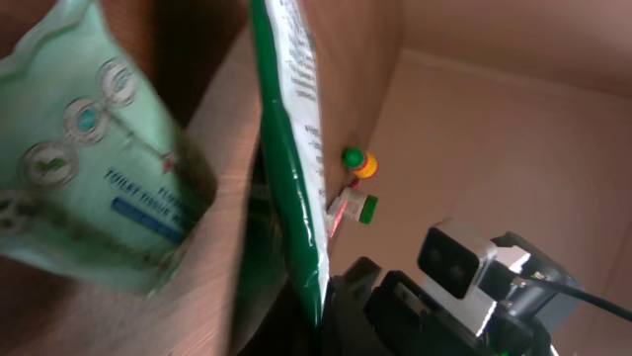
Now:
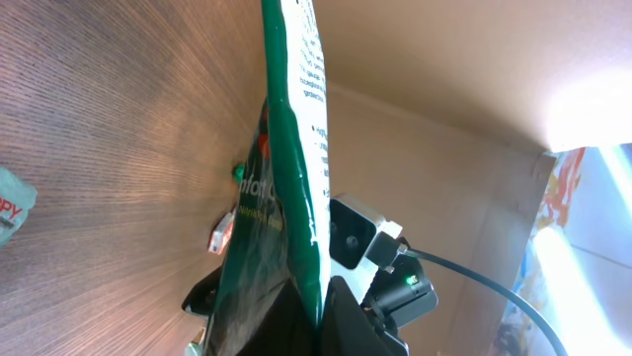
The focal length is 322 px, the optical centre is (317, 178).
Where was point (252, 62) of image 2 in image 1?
[361, 42]
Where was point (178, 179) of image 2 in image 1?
hidden
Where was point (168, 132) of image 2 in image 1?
hidden
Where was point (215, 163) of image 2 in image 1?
[330, 147]
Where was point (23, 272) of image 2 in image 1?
[202, 246]
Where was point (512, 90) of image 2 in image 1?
out of view
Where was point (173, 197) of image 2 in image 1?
hidden
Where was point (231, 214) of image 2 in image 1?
[339, 198]
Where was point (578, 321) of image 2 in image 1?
out of view
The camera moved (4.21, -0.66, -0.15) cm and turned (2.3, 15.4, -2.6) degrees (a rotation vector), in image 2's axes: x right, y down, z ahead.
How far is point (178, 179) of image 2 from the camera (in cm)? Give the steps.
In image 1: hidden, so can't triangulate
Estimated depth ≈ 37.5 cm
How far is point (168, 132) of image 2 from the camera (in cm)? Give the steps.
In image 1: hidden, so can't triangulate
Estimated depth ≈ 31.2 cm
